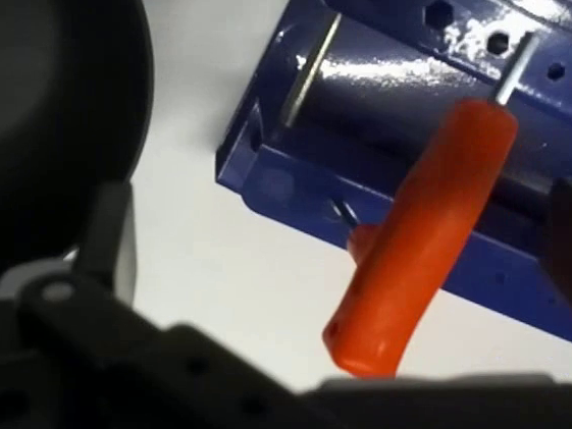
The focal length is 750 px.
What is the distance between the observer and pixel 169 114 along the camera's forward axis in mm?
335

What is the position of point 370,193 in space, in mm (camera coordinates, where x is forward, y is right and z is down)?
(301, 33, -9)

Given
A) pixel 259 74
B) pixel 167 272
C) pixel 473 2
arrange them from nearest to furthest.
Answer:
pixel 473 2 < pixel 259 74 < pixel 167 272

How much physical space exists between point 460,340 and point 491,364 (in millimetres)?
21

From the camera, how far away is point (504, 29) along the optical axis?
0.905 ft

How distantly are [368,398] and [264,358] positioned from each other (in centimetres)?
28.8

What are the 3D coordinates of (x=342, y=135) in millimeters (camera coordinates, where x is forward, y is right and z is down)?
(321, 23, -34)

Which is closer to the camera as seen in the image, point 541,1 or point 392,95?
point 541,1

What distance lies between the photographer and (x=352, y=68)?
0.31 metres

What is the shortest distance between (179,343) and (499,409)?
39 mm

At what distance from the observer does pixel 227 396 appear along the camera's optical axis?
0.08m

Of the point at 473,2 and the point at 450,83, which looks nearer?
the point at 473,2

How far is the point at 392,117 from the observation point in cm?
32.0

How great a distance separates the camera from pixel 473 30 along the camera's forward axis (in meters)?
0.28

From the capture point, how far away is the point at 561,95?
0.29 metres

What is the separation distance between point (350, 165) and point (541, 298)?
0.331 ft

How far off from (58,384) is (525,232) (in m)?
0.26

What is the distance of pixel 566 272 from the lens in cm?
15.7

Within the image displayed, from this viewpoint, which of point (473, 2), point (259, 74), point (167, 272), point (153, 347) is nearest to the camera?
point (153, 347)

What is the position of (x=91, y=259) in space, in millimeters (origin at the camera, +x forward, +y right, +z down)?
(121, -32, 7)

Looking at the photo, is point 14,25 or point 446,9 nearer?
point 446,9

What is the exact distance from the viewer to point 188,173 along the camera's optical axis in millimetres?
344
